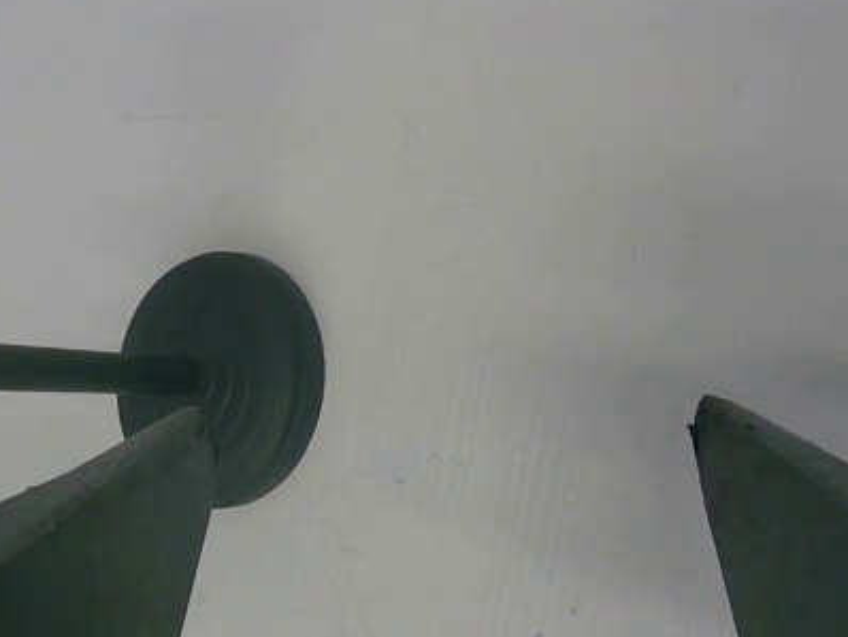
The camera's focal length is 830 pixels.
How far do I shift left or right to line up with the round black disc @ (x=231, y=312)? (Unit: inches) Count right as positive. -3.8
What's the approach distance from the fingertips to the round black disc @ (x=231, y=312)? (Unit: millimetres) 146
